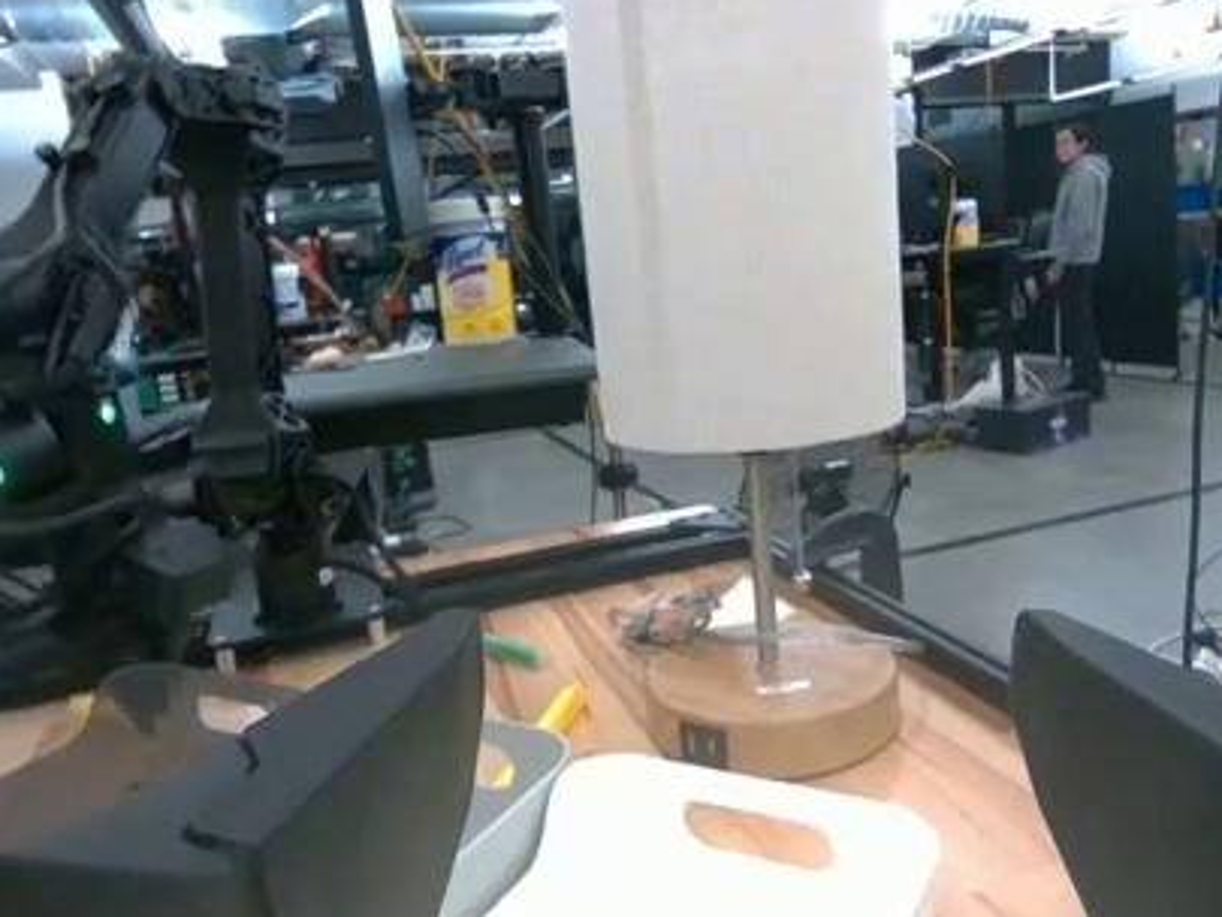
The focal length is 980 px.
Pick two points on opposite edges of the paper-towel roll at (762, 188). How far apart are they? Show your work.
Physical size ≈ 14.1 cm
Edges: (579, 198), (895, 182)
Apparent size = √((895 - 579)² + (198 - 182)²) = 316 px
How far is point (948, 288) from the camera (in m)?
5.086
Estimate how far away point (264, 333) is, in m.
0.711
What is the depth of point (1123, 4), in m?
4.823
